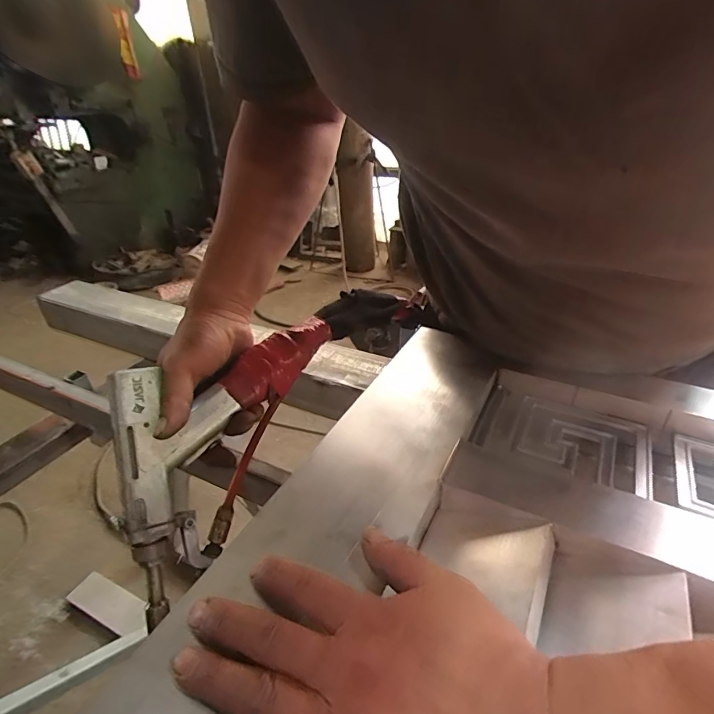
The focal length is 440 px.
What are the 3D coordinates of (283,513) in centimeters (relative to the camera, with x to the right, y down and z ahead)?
(-4.9, 10.4, 29.8)

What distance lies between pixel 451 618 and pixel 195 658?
12.0 centimetres

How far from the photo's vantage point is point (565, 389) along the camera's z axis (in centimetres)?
42.5

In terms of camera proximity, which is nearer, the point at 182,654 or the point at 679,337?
the point at 182,654

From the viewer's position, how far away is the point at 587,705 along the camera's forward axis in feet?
0.501

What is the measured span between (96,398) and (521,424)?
473mm

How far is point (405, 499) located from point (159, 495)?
191 mm

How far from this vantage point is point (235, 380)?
39.2cm

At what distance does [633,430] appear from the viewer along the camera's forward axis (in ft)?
1.307

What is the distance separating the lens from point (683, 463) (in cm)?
36.7

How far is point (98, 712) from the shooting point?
205mm

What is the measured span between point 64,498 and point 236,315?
4.752 feet

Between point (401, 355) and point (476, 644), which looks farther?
point (401, 355)

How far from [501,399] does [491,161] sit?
0.278 meters

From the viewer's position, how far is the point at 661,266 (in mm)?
234

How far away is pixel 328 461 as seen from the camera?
0.345 meters

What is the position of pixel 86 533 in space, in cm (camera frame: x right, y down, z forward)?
(-75.7, 49.4, 124.5)

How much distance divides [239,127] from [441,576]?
0.419m

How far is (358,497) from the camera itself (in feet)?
1.025

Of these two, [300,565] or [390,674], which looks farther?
[300,565]

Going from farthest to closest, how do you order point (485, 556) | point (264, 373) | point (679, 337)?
point (264, 373) > point (679, 337) > point (485, 556)

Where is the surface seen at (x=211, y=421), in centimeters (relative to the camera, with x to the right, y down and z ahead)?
(-12.3, 5.5, 37.6)

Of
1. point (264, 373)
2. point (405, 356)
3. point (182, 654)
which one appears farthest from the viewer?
point (405, 356)
